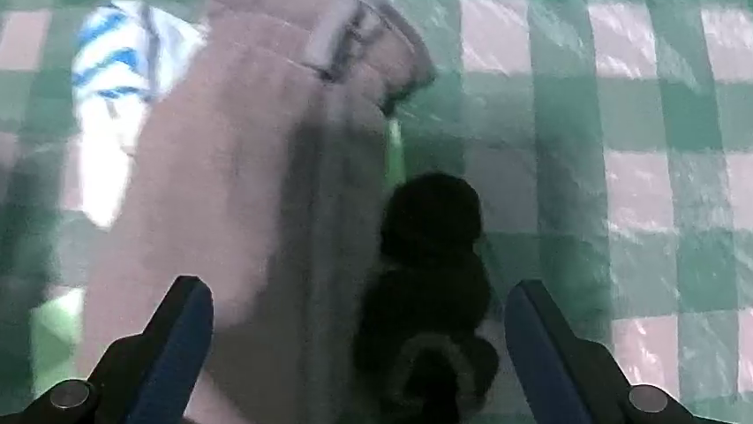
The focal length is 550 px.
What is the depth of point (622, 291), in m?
0.192
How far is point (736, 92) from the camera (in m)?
0.206
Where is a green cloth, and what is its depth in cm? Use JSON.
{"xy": [690, 101], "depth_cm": 21.0}
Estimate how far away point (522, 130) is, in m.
0.218
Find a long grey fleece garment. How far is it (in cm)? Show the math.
Location: (254, 192)
Opposite edges: (134, 173), (377, 238)
Size in pixels = √((377 − 134)² + (238 − 173)²) = 252 px
Physical size ≈ 8.5 cm
Depth = focal length × physical size ÷ size in pixels = 550 × 8.5 ÷ 252 = 18.6 cm
